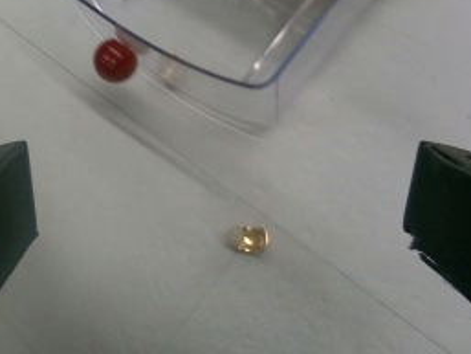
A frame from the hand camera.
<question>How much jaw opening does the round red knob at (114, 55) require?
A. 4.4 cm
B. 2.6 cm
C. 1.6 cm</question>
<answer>C.</answer>
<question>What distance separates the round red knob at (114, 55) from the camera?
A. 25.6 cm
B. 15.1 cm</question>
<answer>B.</answer>
